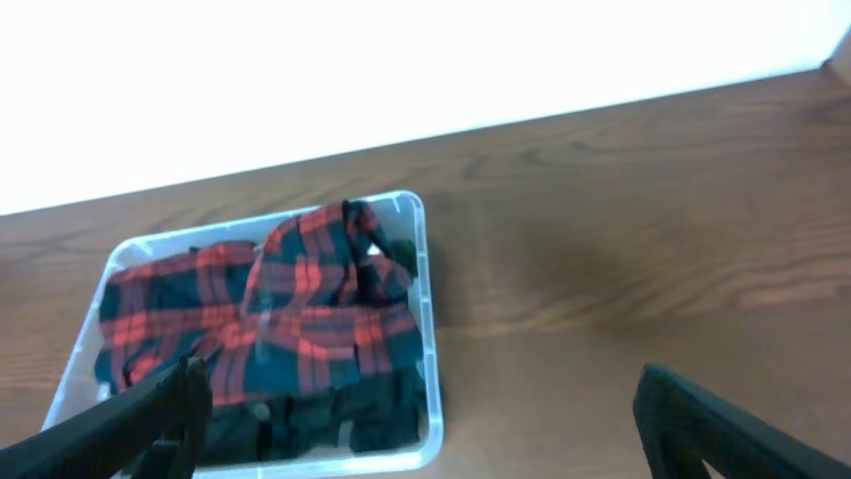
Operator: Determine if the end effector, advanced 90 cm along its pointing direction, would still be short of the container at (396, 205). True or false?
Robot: false
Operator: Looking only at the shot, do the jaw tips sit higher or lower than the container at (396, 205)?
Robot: lower
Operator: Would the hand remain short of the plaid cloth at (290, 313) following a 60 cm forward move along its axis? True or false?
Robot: false
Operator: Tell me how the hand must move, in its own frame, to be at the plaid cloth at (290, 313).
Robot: left 12.1 cm, then down 15.4 cm, then forward 25.5 cm
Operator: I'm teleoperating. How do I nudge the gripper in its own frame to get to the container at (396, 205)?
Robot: left 3.1 cm, then down 9.9 cm, then forward 39.0 cm
